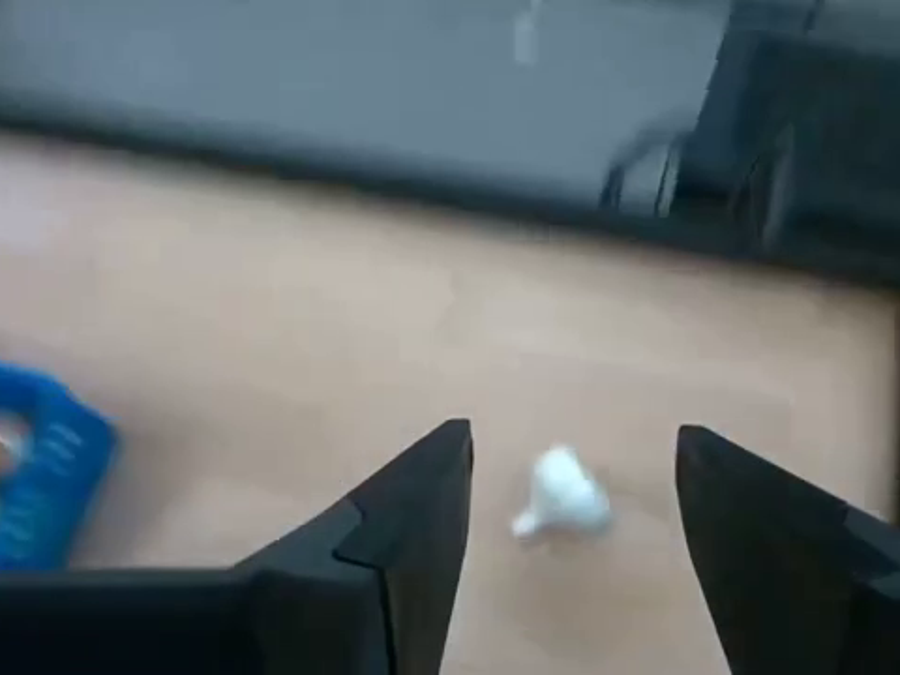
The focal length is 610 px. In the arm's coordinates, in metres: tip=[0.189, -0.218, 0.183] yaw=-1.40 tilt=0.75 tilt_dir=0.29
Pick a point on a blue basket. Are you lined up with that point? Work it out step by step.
Blue basket: at (25, 537)
Where the gripper would land if lowered straight down: (588, 532)
Gap right in the image: about -0.232 m
Gap up in the image: about -0.006 m
Image right, in the arm's axes = (cos(yaw), sin(yaw)) = (cos(-1.40), sin(-1.40)) = (0.170, -0.985)
Image up, in the arm's axes = (-sin(yaw), cos(yaw)) = (0.985, 0.170)
Move = gap right * image right + gap up * image up = -0.232 * (0.170, -0.985) + (-0.006) * (0.985, 0.170) = (-0.045, 0.228) m
New position = tip + move = (0.189, -0.218) + (-0.045, 0.228) = (0.144, 0.010) m
Length of the move = sqrt((-0.045)^2 + 0.228^2) = 0.232 m
Lined up (within 0.02 m)? 0.232 >= 0.02, so no
